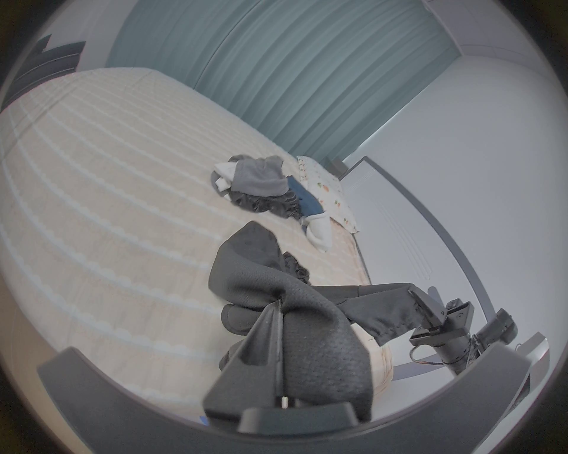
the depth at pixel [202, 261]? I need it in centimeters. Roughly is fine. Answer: Roughly 27 cm from the viewpoint.
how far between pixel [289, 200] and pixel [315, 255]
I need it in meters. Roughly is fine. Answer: The distance is about 0.22 m.
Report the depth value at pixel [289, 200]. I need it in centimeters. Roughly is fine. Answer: Its depth is about 51 cm.
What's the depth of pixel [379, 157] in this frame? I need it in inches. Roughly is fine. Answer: Roughly 42 in from the viewpoint.
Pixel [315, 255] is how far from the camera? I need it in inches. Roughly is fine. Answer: 22 in from the camera.
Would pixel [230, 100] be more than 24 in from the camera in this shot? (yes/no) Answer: Yes
